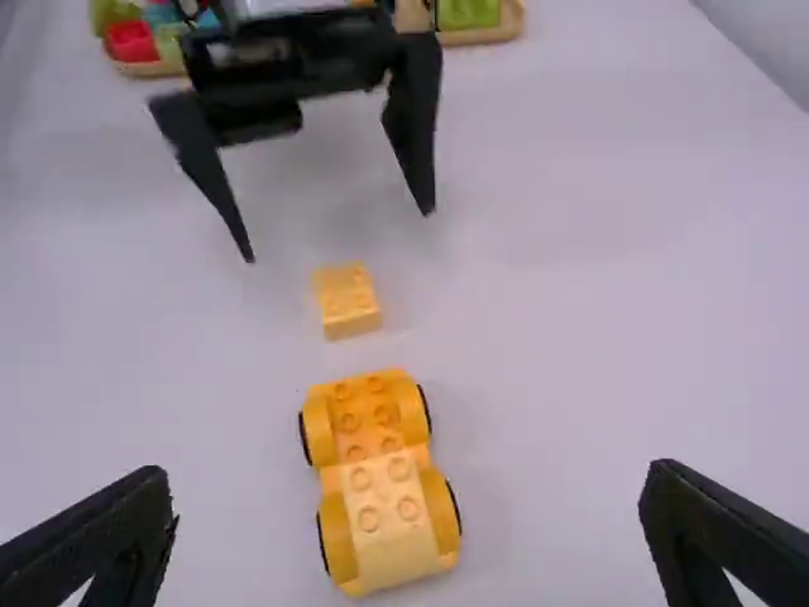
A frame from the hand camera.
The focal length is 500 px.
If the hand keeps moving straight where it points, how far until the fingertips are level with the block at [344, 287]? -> roughly 186 mm
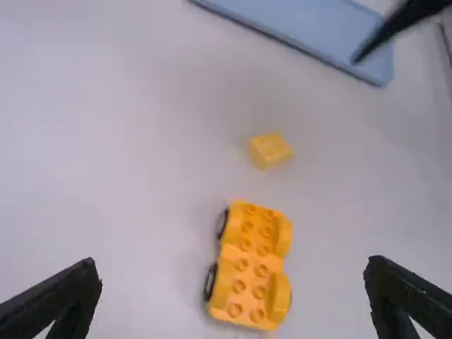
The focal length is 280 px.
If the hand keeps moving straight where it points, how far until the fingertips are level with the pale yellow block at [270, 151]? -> roughly 194 mm
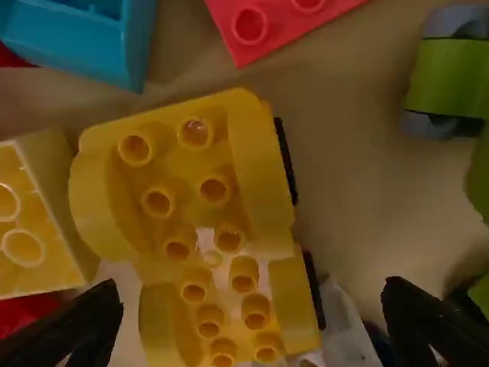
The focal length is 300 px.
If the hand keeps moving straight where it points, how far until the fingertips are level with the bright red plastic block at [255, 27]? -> roughly 22 mm
